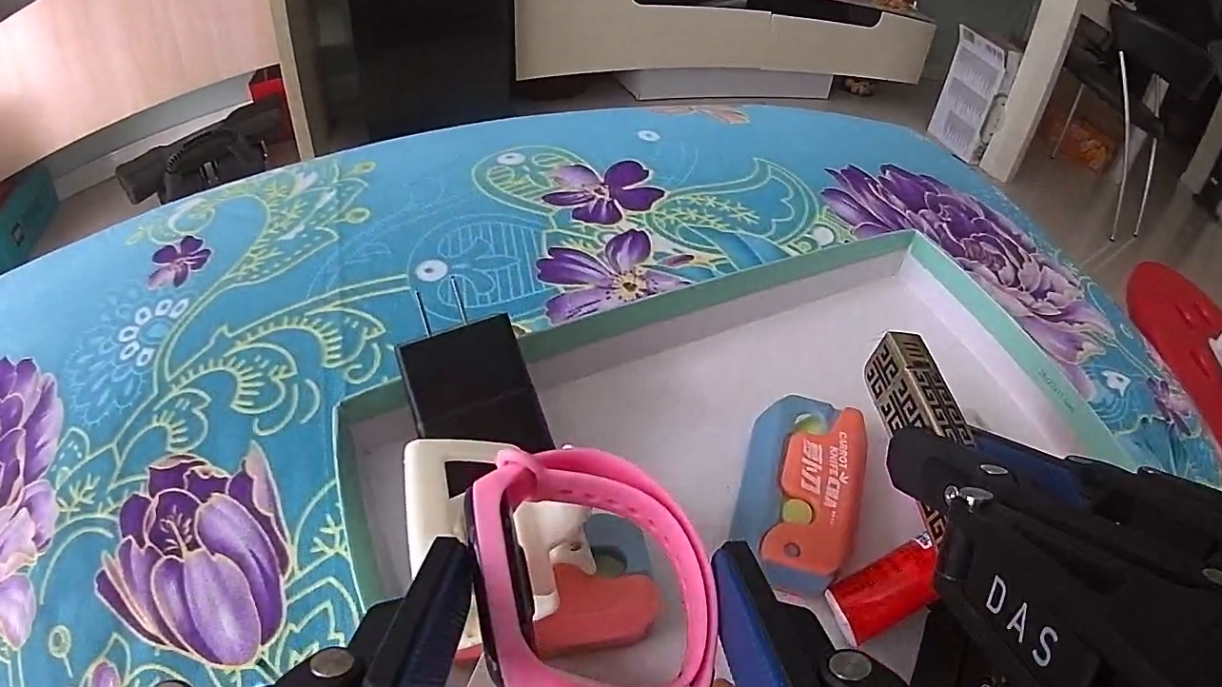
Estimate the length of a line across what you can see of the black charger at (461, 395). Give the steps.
Real size ~ 3.8 cm
Edges: (411, 410), (529, 375)
Size in the image = sqrt((529 - 411)**2 + (410 - 375)**2) = 123 px
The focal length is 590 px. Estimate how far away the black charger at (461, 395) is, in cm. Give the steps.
Distance from the camera = focal length * real size / size in the image = 590 * 3.8 / 123 = 18.2 cm
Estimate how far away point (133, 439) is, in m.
0.203
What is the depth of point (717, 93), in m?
1.383
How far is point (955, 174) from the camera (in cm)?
37.9
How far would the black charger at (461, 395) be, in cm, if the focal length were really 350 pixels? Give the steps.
Distance from the camera = focal length * real size / size in the image = 350 * 3.8 / 123 = 10.8 cm
